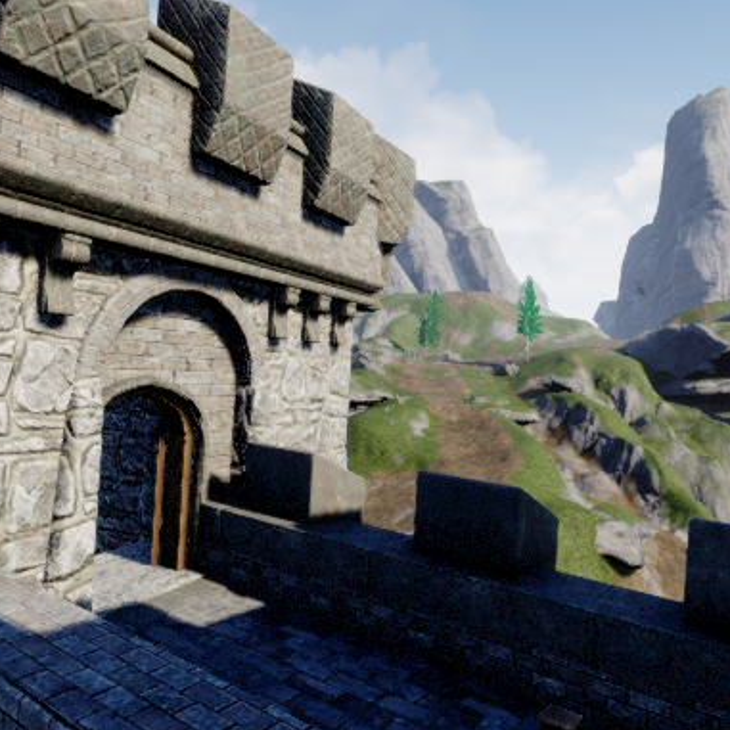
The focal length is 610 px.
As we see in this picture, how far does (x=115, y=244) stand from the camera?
7045 mm

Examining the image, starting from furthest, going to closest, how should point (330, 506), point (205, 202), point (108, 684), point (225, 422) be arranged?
1. point (225, 422)
2. point (330, 506)
3. point (205, 202)
4. point (108, 684)

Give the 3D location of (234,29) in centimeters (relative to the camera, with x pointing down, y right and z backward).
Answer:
(-410, -158, -760)

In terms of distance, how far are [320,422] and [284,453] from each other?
125 inches

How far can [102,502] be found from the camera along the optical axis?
13586mm

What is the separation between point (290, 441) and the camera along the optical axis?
36.0ft

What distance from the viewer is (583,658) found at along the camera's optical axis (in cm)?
578

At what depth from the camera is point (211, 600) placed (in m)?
8.30

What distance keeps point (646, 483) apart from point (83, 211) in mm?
48960

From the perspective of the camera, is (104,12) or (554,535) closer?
(104,12)

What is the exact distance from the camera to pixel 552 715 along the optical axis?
295 cm

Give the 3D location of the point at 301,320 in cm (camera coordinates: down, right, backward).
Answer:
(-79, -111, -1107)

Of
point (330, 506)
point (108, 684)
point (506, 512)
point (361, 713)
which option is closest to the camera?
point (108, 684)

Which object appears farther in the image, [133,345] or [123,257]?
[133,345]

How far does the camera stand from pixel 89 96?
245 inches

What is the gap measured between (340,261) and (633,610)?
749 cm

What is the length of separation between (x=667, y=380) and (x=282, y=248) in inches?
2849

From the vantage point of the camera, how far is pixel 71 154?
636 cm

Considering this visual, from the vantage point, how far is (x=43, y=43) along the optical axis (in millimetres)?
5648

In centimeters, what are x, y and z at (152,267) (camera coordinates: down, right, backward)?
(-124, -269, -799)

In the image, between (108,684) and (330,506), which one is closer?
(108,684)

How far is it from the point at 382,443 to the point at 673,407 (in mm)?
36685

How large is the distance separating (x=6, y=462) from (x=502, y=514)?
17.0 ft
